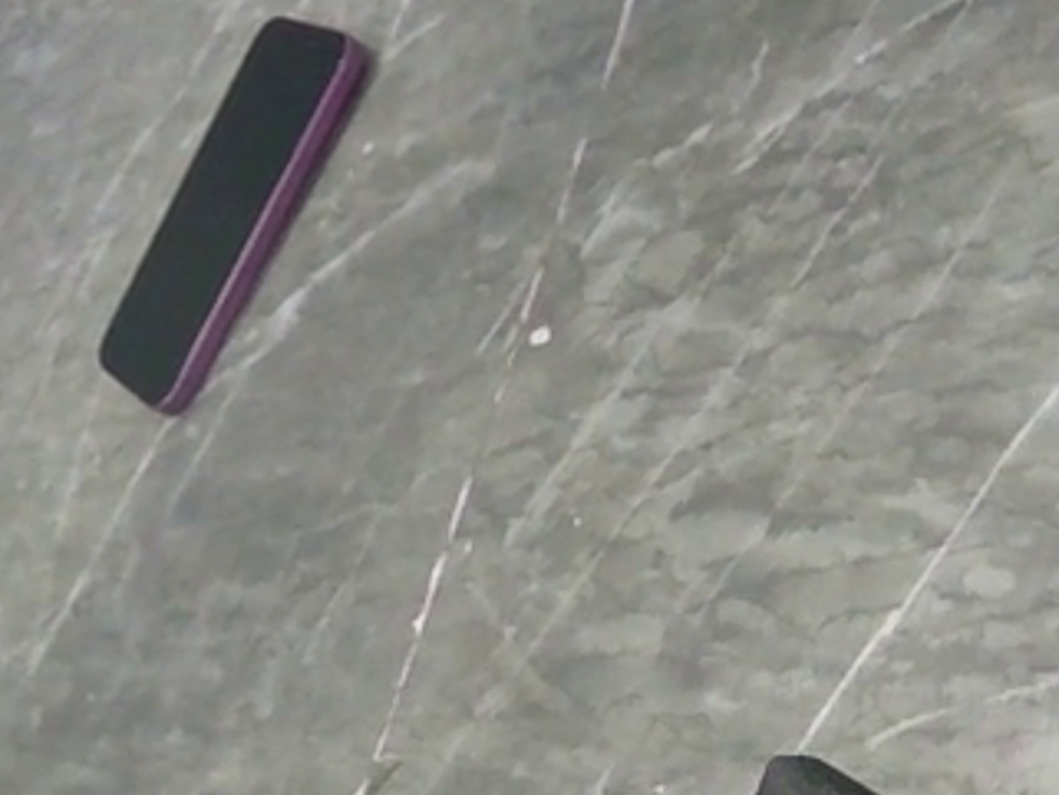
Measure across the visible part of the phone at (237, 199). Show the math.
Actual size ≈ 14.4 cm
Edge pixels: (135, 394), (325, 32)
Apparent size = √((325 − 135)² + (394 − 32)²) = 409 px
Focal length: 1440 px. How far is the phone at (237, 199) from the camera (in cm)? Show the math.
Depth = focal length × actual size / apparent size = 1440 × 14.4 / 409 = 50.7 cm
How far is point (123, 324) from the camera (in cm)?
54.4
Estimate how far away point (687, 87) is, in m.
0.380
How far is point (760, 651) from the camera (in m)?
0.311
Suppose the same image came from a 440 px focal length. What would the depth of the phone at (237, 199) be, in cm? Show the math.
Depth = focal length × actual size / apparent size = 440 × 14.4 / 409 = 15.5 cm
